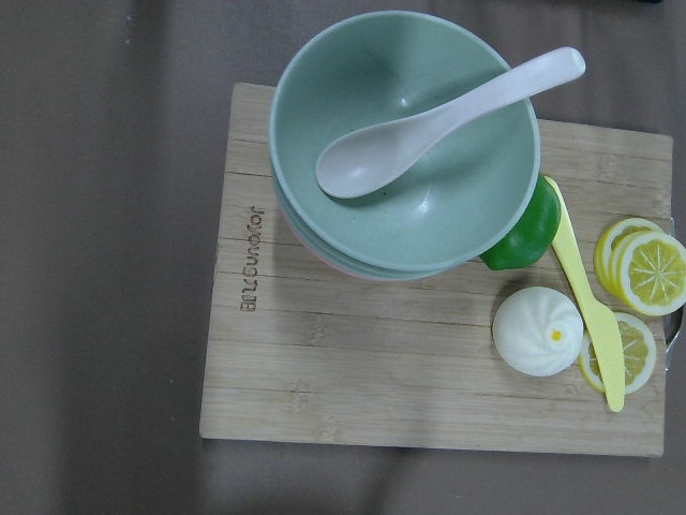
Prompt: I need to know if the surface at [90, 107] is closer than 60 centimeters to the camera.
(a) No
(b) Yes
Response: (b) Yes

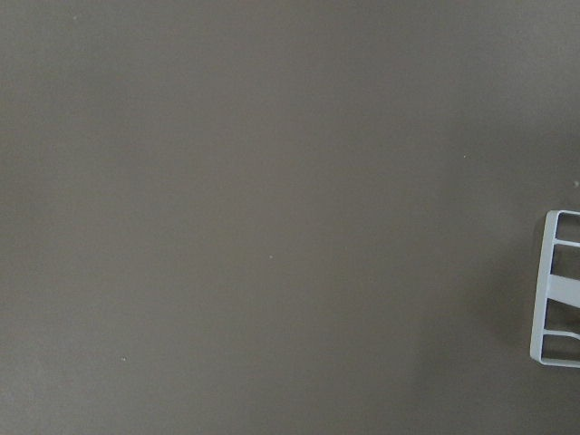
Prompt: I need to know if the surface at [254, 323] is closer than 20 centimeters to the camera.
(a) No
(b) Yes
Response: (a) No

